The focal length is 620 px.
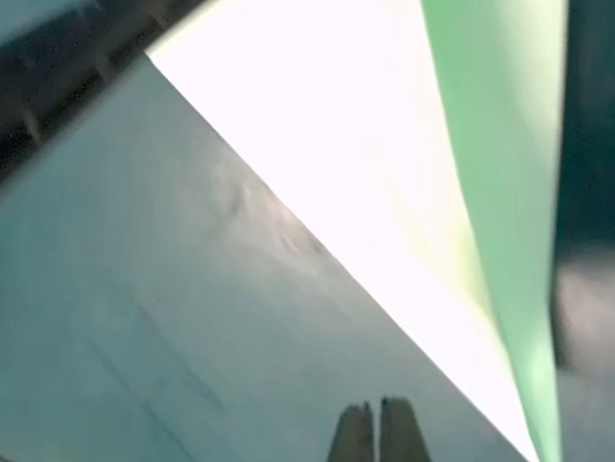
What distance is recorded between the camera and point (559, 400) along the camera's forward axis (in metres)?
0.144

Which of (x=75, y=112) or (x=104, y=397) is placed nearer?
(x=75, y=112)

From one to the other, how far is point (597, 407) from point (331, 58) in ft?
0.302

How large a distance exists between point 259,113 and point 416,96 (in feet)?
0.131

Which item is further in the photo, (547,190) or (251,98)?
(251,98)

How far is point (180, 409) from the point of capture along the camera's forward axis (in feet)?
0.655

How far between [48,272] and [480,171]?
13.9 centimetres

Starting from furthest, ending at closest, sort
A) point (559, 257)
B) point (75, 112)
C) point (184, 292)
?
point (184, 292) → point (559, 257) → point (75, 112)

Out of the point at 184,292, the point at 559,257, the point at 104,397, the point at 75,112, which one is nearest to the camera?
the point at 75,112

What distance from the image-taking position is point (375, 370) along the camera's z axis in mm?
164

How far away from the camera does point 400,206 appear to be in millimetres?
142

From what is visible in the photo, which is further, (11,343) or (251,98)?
(11,343)

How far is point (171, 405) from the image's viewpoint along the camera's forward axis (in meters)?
0.201

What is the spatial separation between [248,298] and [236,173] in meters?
0.032

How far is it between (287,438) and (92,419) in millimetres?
71

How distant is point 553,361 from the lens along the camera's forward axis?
14.1cm

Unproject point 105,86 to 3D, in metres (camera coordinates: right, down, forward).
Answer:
(-0.035, -0.025, 0.110)

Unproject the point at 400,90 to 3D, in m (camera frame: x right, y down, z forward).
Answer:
(0.021, -0.029, 0.131)

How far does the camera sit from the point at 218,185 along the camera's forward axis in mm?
164

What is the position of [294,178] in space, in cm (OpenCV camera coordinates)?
(-0.2, -1.3, 15.2)

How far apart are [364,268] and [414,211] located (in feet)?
0.064

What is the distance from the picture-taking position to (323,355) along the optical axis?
0.555 ft

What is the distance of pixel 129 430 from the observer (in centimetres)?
21.4
